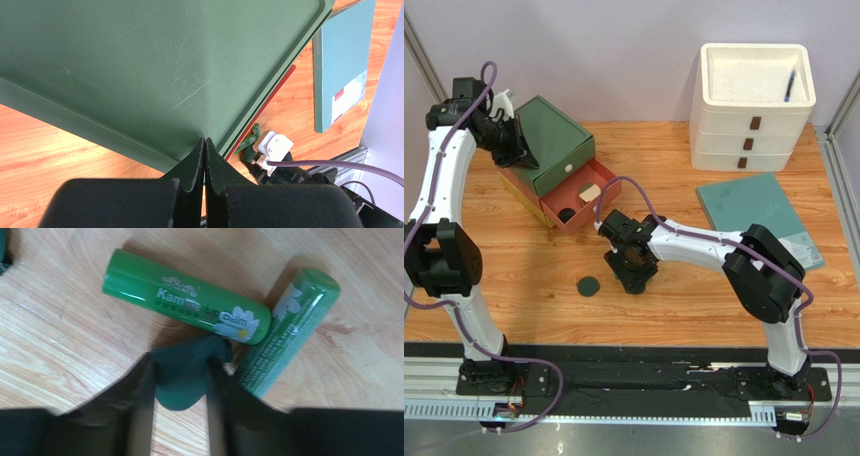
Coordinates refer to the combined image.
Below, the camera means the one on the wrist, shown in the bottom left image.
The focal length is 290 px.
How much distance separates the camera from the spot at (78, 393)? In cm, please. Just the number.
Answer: 17.1
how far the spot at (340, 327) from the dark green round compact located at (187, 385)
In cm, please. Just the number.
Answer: 7.7
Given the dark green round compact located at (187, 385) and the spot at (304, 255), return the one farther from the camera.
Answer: dark green round compact located at (187, 385)
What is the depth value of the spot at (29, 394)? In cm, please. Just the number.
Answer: 17.3
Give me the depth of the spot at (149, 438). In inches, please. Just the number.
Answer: 4.1
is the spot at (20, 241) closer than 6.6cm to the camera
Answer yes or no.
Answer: no
